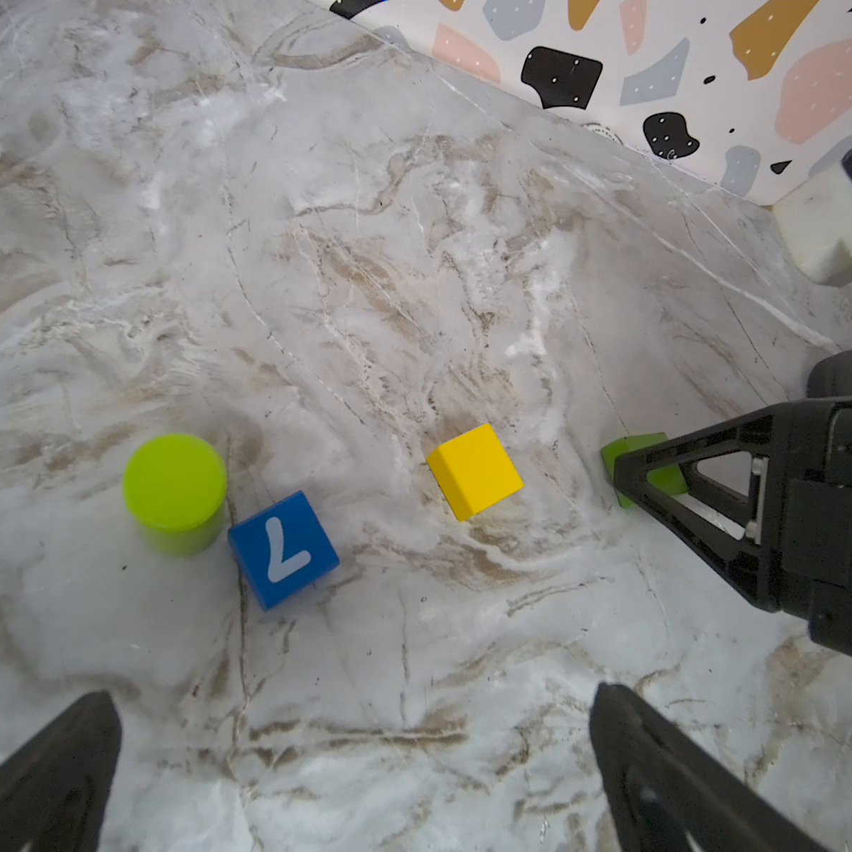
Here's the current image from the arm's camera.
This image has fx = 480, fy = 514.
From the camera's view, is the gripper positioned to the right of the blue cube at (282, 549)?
yes

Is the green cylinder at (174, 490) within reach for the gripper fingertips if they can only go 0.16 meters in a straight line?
yes

